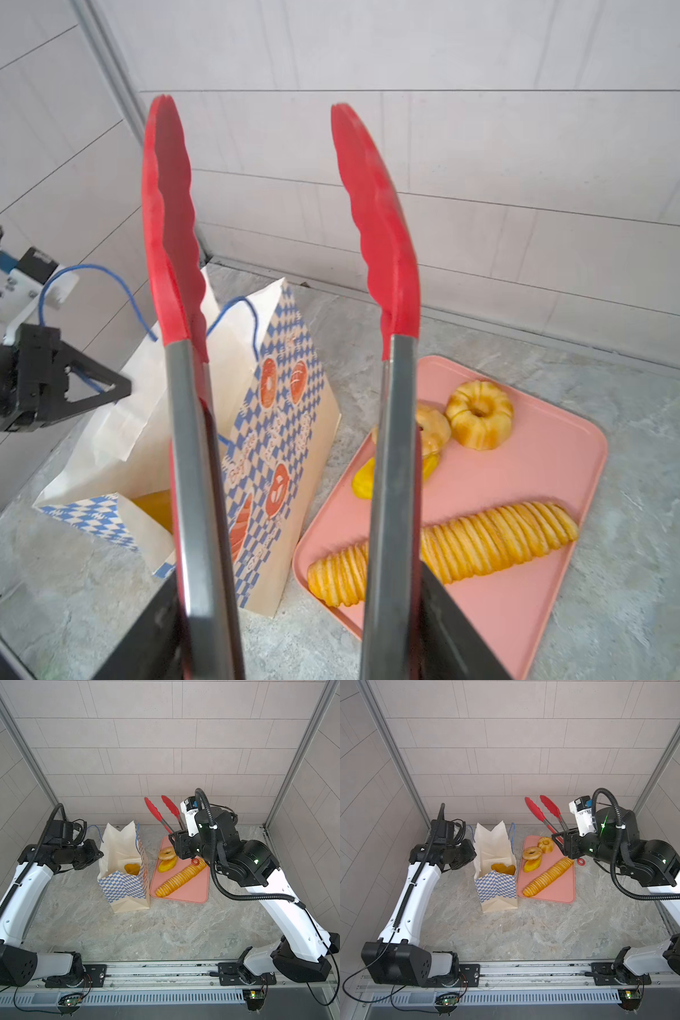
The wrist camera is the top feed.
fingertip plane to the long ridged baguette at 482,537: 255 mm
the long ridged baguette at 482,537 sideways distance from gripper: 209 mm to the right
